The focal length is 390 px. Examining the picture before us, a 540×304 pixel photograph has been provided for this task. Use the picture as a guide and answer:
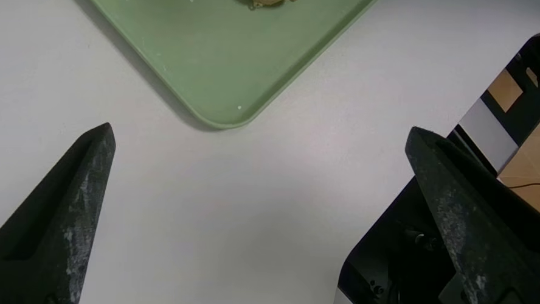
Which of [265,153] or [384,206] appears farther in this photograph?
[384,206]

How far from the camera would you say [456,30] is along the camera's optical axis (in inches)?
15.45

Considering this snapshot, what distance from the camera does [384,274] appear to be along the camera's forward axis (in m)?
0.477

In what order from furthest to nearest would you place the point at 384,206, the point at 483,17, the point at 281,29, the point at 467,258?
the point at 483,17 > the point at 384,206 > the point at 281,29 > the point at 467,258

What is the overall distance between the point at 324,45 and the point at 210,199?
158mm

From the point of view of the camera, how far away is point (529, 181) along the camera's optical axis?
142.0 cm

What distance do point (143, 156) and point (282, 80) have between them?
0.409 ft

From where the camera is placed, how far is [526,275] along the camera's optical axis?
0.078 meters

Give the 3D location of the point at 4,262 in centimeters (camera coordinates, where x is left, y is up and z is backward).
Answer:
(4.9, -2.0, -6.7)

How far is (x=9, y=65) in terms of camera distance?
25.0 cm

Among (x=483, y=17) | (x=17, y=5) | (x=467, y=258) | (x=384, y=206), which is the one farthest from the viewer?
(x=483, y=17)

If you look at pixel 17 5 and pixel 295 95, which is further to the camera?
pixel 295 95

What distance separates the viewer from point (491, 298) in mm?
89

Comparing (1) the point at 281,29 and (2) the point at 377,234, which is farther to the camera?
(2) the point at 377,234

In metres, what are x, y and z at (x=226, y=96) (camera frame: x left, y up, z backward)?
(0.034, 0.043, -0.303)

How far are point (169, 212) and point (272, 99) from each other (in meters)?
0.117

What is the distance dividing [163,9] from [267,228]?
18.6 centimetres

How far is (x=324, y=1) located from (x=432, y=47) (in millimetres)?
117

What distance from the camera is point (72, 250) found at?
8.4cm

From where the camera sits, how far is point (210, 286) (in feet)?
0.958

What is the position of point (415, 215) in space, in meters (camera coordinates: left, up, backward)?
(-0.168, -0.075, -0.475)

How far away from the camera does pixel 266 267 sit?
0.309 metres

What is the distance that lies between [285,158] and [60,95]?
17.5 cm
